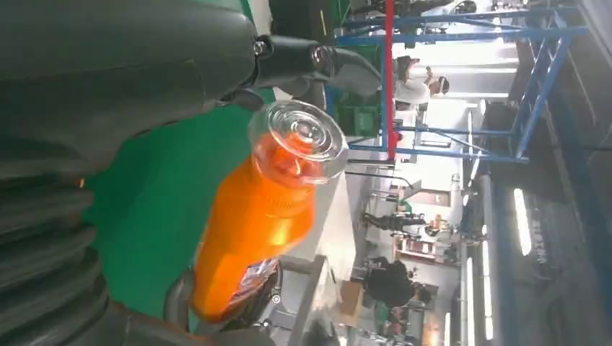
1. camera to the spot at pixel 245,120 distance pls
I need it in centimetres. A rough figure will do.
73
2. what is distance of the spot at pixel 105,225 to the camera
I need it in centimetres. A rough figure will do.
40
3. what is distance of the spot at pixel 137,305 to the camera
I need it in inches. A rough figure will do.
18
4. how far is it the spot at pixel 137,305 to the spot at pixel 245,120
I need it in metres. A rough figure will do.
0.43
